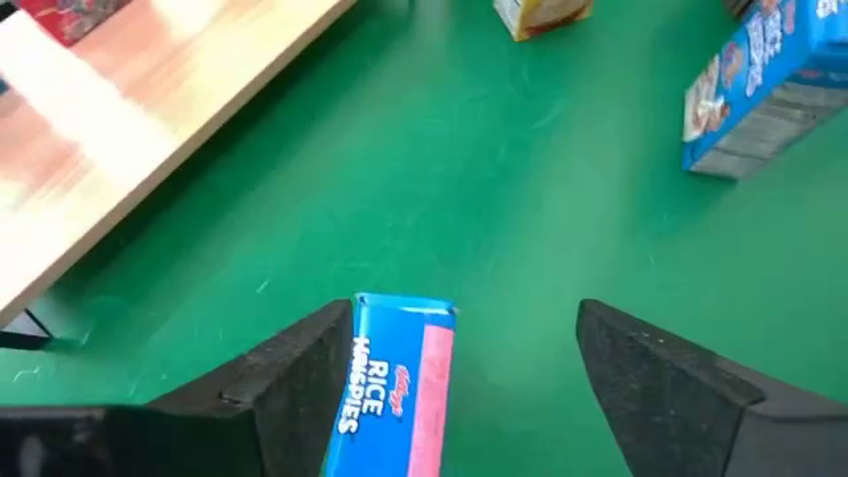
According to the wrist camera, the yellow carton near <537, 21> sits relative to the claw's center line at 107 mm up.
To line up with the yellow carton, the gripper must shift right.
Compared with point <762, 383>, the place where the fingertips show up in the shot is higher.
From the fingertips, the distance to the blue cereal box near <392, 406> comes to 60 mm.
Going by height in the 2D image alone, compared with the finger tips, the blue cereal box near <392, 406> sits lower.
